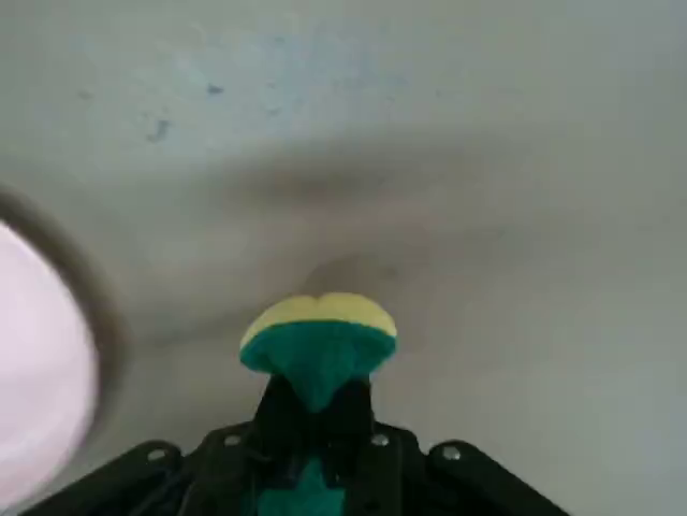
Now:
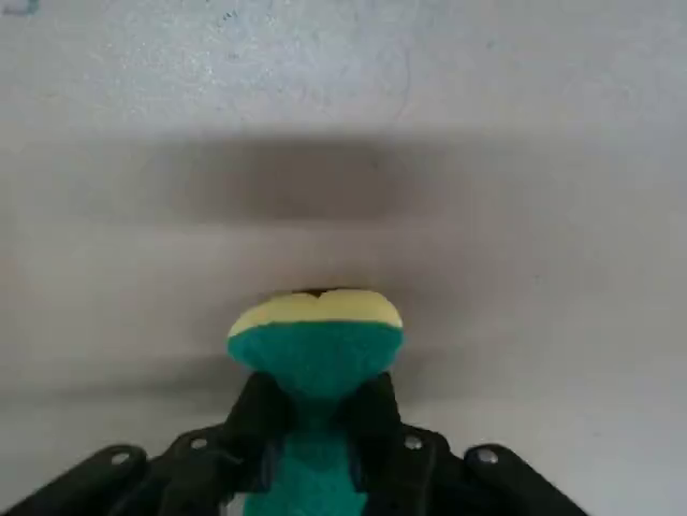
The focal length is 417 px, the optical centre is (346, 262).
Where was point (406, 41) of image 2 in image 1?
[388, 107]
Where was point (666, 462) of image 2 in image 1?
[628, 351]
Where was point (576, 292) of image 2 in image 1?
[533, 242]
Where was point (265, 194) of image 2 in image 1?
[318, 217]
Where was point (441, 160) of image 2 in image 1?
[424, 174]
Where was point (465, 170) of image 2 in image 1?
[441, 177]
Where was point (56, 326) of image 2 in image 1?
[197, 329]
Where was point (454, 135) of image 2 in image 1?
[429, 157]
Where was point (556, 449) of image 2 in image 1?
[547, 356]
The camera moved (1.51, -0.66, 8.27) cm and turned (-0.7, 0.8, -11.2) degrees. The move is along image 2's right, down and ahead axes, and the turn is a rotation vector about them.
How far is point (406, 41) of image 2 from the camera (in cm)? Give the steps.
Match in image 1: (388, 107)
Lens distortion: small
Corrected for the turn = (388, 107) rotated by (0.7, -0.8, 11.2) degrees = (412, 112)
Disparity in y = 112 − 41 = 71 px
Pixels from centre = 112 − 262 = -150 px
Depth = (focal length × move down − pixels from centre × move ahead) ÷ disparity = (417 × (-0.66) − (-150) × 8.27) ÷ 71 = (-275.22 − (-1240.5)) ÷ 71 = 965.28 ÷ 71 = 13.6 cm
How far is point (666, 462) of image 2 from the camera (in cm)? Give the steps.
Match in image 1: (628, 351)
Lens distortion: small
Corrected for the turn = (628, 351) rotated by (0.7, -0.8, 11.2) degrees = (597, 397)
Disparity in x = 597 − 666 = -69 px
Pixels from centre = 597 − 346 = 251 px
Depth = (focal length × move right − pixels from centre × move ahead) ÷ disparity = (417 × 1.51 − 251 × 8.27) ÷ (-69) = (629.67 − 2075.77) ÷ (-69) = -1446.1 ÷ (-69) = 21.0 cm
